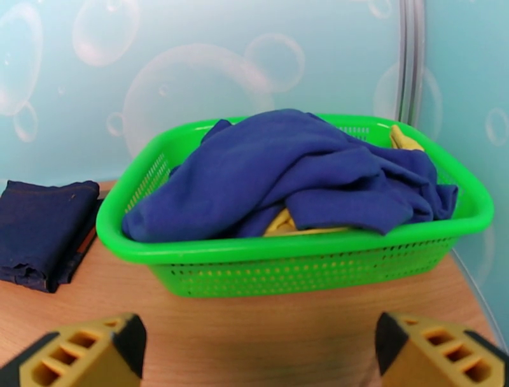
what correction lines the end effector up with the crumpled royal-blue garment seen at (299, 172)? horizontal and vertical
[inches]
0.9 in right; 0.9 in up

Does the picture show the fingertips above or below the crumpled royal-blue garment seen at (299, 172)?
below

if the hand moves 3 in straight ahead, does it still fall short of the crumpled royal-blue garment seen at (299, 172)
yes

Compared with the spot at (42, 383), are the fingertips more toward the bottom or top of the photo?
top

